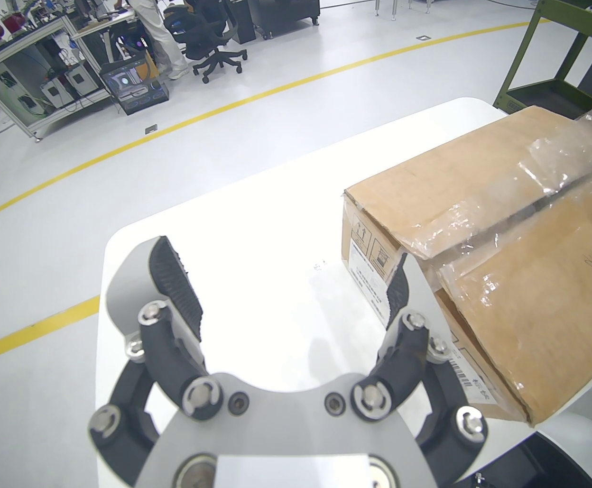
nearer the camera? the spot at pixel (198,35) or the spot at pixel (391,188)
The spot at pixel (391,188).
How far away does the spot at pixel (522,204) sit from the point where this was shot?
~8.5 inches.
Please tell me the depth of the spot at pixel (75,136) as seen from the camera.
~83.6 inches.
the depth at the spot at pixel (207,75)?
~89.0 inches.
